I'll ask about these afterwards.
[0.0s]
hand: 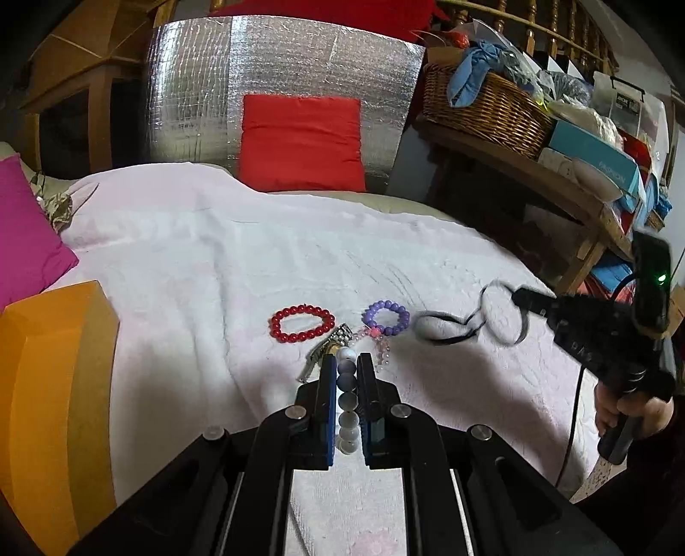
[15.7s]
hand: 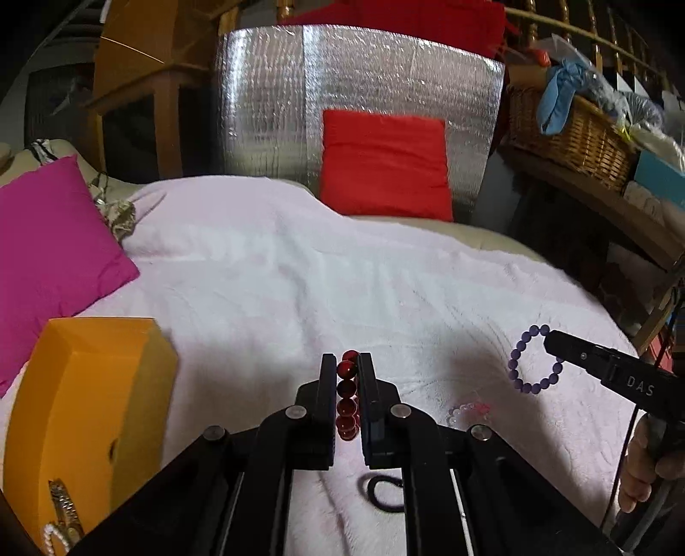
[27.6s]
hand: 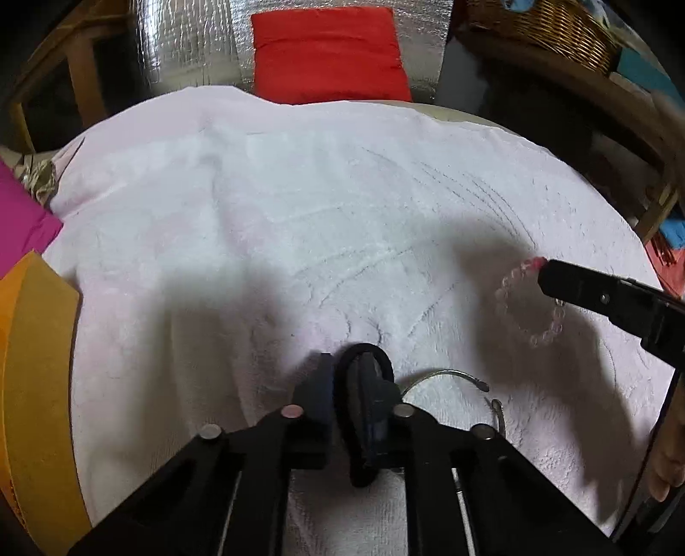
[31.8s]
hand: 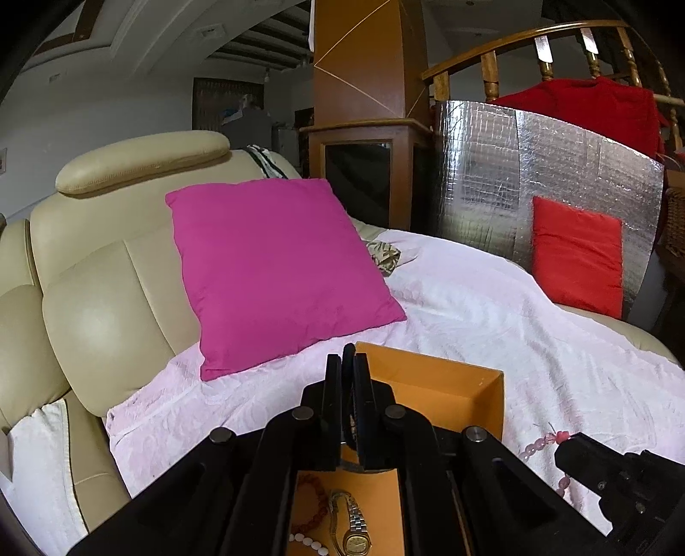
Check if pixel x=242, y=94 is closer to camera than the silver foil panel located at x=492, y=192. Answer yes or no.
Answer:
No
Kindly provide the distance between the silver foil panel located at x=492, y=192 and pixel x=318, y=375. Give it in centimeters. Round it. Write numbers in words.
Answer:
Ninety-one centimetres
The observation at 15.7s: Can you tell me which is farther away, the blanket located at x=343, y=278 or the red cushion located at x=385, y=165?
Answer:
The red cushion
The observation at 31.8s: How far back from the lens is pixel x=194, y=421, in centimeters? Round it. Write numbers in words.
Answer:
Twenty-nine centimetres
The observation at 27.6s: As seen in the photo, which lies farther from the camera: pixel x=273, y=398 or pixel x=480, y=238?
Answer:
Pixel x=480, y=238
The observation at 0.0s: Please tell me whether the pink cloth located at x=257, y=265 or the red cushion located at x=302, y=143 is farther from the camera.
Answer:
The red cushion
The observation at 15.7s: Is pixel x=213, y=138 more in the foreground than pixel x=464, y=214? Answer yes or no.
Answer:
Yes
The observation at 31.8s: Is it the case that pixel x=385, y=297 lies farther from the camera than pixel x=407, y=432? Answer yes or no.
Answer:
Yes
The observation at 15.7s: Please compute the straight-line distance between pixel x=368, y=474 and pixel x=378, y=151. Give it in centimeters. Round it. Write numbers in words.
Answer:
Seventy-seven centimetres
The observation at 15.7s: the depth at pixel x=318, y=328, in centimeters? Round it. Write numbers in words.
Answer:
Twenty-nine centimetres
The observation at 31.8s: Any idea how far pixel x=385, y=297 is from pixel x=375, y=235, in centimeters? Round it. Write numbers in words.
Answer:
Thirty-two centimetres
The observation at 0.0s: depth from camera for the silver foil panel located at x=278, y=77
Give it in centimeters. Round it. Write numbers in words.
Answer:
Sixty-five centimetres
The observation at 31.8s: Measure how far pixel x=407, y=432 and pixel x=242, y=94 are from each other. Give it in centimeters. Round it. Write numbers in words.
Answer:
Five hundred twenty-seven centimetres
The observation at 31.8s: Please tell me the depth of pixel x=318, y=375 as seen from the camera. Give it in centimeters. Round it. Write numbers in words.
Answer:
Thirty-eight centimetres
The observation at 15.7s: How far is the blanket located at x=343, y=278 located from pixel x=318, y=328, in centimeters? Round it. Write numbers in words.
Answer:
Eleven centimetres
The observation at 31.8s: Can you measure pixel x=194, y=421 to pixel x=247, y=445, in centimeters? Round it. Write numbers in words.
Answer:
Thirty-one centimetres
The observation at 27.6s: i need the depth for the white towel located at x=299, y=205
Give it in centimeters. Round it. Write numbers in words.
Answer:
Nineteen centimetres
